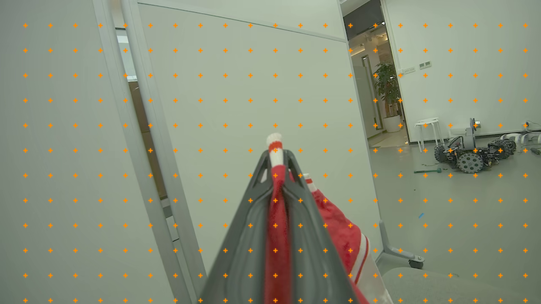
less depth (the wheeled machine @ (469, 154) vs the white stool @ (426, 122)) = The wheeled machine.
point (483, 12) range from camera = 7.6 feet.
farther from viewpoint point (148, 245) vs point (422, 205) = Point (422, 205).
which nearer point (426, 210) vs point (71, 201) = Point (71, 201).
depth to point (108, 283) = 1.3 feet.
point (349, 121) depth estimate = 3.3 feet.
